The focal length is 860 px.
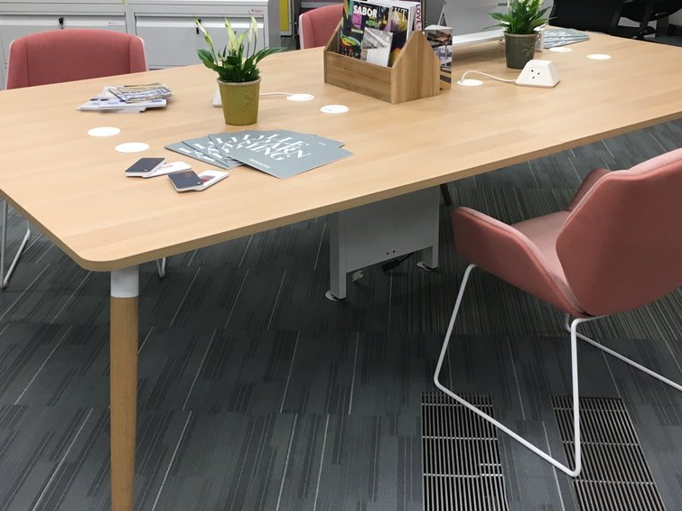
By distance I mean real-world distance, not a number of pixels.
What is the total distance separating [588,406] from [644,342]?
474 mm

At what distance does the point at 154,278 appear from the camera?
3439 mm

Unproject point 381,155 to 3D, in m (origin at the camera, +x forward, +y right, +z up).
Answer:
(2.35, 0.11, 0.27)

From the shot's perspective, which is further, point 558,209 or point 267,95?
point 558,209

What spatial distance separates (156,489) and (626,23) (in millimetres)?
7253

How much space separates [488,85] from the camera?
312 centimetres

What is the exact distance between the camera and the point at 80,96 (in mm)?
2965

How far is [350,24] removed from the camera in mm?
3004

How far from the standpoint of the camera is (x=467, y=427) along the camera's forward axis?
252cm

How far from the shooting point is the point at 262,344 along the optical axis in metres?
2.98

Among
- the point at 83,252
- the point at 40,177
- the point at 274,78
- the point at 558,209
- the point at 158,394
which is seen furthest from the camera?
the point at 558,209

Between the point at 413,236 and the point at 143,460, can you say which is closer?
the point at 143,460

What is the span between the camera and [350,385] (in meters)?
2.74

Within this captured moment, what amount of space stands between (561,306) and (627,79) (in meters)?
1.29

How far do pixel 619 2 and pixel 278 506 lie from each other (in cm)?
457

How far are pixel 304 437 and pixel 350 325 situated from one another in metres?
0.66

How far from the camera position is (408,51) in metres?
2.82

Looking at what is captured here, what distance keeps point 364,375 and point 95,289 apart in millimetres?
1201

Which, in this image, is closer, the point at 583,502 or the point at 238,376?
the point at 583,502

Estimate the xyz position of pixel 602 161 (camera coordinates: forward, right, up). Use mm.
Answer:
(4701, 1436, 518)

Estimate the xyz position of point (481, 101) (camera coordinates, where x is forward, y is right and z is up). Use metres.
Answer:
(2.90, 0.48, 0.52)

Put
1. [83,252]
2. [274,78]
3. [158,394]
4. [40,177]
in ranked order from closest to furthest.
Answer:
[83,252]
[40,177]
[158,394]
[274,78]

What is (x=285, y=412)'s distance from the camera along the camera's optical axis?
2619 mm
